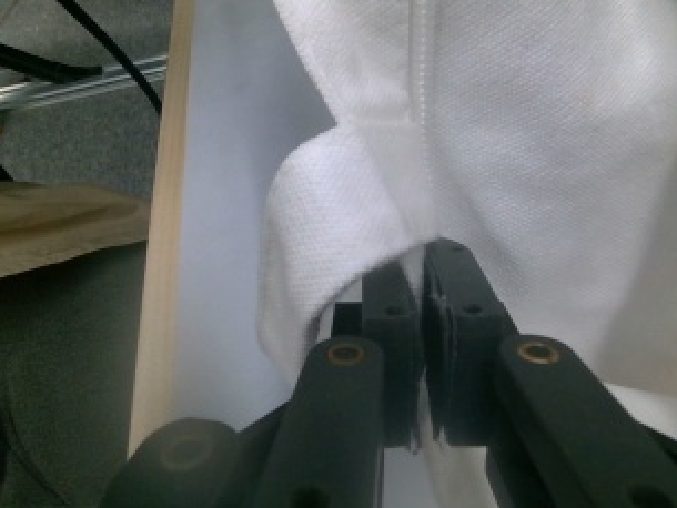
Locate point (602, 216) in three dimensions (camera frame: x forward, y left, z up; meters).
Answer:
(0.142, -0.081, 0.012)

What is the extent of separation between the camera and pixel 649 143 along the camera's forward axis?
0.129 meters

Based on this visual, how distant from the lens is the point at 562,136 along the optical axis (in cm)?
12.9

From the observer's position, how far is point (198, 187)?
0.772 feet

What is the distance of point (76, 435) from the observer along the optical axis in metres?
0.309

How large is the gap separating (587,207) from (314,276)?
9.5 centimetres

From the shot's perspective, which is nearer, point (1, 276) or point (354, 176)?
point (354, 176)

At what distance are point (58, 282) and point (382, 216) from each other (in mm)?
310

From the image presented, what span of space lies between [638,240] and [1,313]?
13.84 inches

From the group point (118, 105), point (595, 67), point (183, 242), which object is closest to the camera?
point (595, 67)

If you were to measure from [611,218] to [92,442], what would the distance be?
31.8cm

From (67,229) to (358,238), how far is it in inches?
12.80

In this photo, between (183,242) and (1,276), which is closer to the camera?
(183,242)

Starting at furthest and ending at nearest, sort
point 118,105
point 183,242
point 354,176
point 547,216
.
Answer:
point 118,105 → point 183,242 → point 547,216 → point 354,176

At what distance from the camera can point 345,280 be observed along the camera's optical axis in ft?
0.292

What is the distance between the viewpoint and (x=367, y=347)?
7.1cm

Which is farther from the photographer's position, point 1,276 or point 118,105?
point 118,105

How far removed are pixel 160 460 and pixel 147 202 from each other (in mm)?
383

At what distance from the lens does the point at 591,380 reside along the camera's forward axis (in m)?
0.061

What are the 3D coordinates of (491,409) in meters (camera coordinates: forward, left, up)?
(0.075, -0.024, -0.025)

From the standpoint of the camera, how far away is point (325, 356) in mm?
70

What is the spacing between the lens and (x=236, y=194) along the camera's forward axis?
23.0 centimetres

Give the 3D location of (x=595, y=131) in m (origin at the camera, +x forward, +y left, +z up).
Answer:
(0.127, -0.071, 0.034)
